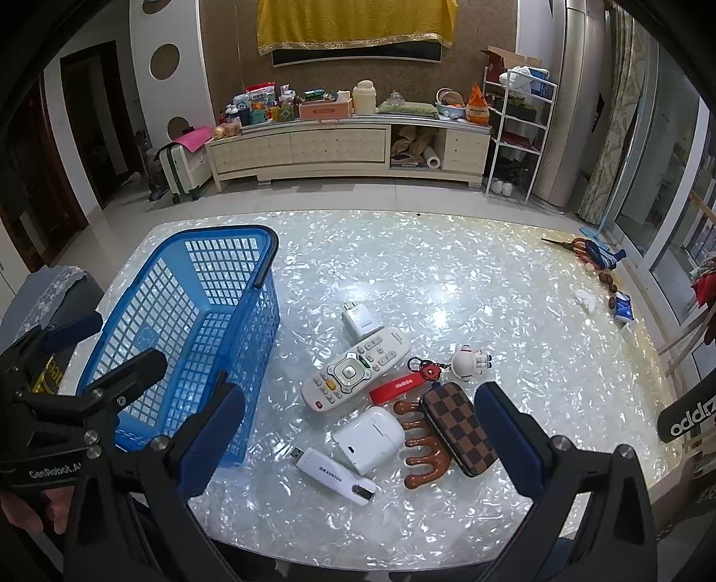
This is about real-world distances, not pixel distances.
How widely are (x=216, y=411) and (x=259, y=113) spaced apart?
1.792 m

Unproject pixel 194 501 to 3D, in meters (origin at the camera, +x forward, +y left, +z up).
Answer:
(0.217, 0.195, -0.230)

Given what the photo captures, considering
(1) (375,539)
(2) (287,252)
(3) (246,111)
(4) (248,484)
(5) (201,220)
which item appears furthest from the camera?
(3) (246,111)

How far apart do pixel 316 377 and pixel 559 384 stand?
0.329 metres

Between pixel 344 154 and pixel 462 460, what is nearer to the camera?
pixel 462 460

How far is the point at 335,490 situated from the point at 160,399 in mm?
256

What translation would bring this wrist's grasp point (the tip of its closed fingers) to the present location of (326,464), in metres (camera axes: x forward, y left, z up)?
(0.117, 0.035, -0.127)

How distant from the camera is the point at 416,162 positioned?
1.570 m

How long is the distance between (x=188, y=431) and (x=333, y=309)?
0.329 meters

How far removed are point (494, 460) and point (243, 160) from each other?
1.904 m

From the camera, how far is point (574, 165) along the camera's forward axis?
1.217m

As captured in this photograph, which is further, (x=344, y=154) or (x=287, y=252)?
(x=344, y=154)

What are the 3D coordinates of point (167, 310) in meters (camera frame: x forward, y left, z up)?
(0.312, 0.267, -0.007)

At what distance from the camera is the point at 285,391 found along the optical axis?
31.5 centimetres

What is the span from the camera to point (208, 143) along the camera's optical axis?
137.4 centimetres

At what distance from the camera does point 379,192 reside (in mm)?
1526

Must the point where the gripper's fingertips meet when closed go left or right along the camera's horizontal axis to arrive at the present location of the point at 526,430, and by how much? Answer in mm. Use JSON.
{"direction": "right", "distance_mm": 53}

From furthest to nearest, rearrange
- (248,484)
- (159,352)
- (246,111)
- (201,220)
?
(246,111) > (201,220) > (248,484) > (159,352)

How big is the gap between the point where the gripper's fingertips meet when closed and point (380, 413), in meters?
0.159

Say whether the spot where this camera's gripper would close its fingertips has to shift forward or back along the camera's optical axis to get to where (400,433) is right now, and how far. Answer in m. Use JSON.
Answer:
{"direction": "forward", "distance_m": 0.126}

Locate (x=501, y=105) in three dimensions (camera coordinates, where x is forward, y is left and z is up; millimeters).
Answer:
(1110, -812, 1147)

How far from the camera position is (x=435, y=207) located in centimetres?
142.3

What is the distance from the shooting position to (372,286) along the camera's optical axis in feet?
1.383

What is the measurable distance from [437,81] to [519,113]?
59.8cm

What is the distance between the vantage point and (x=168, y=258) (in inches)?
11.97

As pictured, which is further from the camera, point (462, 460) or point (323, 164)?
point (323, 164)

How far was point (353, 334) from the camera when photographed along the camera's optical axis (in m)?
0.349
